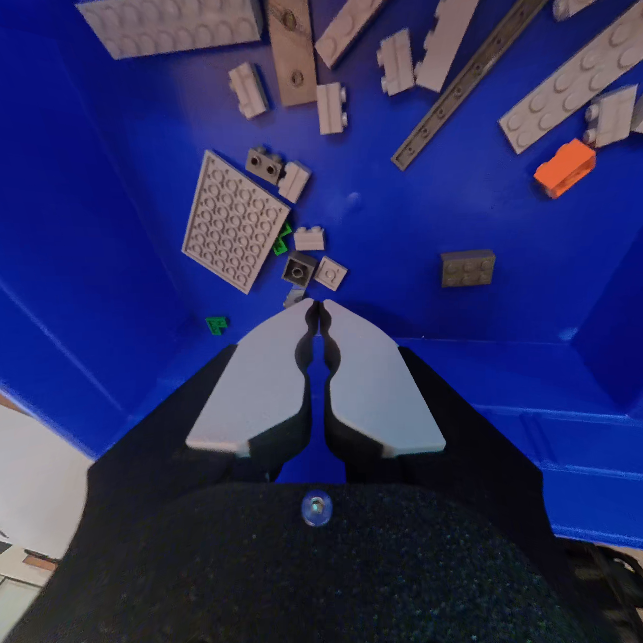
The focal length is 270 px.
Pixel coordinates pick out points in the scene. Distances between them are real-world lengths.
Query: Distance from the point at [518, 129] to the point at [336, 24]? Roughly is fine. Write numbers in words.
Result: eight centimetres
Query: How far away from the viewer does the point at [381, 208] sit? Roughly is fine. Write numbers in words.
Result: fourteen centimetres
Query: What's the distance from my viewpoint to the point at [336, 24]? Roughly is fine. Write numbers in words.
Result: nine centimetres
Query: Which would the camera see as farther away: the point at [389, 255] or the point at [20, 496]?
Result: the point at [20, 496]
Query: Please tell me the depth of the point at [69, 111] as seen from the camera. Roughly is fine. Write numbers in words.
Result: thirteen centimetres
